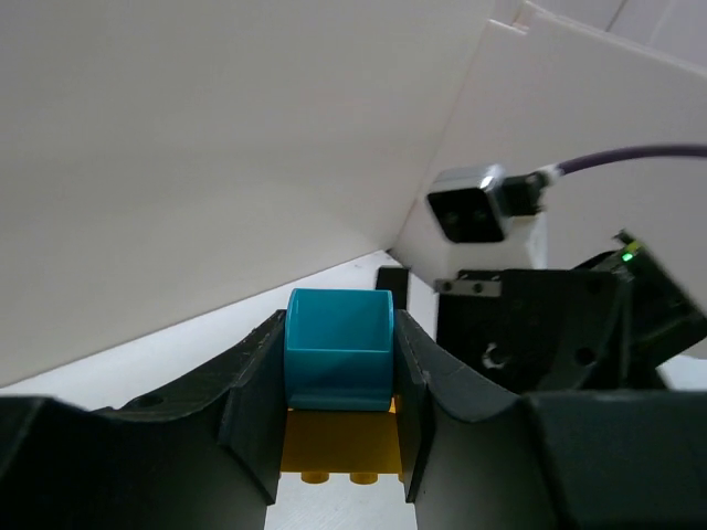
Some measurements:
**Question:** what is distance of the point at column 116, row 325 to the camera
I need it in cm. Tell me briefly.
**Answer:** The point at column 116, row 325 is at a depth of 58.3 centimetres.

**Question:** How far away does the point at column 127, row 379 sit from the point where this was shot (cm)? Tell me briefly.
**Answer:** The point at column 127, row 379 has a depth from the camera of 56.3 centimetres.

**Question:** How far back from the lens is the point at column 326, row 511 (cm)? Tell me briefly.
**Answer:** The depth of the point at column 326, row 511 is 50.7 centimetres.

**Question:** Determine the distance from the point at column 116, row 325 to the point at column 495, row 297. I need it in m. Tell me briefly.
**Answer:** The point at column 116, row 325 and the point at column 495, row 297 are 0.526 metres apart.

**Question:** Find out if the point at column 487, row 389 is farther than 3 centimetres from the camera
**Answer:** yes

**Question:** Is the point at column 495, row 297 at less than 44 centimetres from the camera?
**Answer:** yes

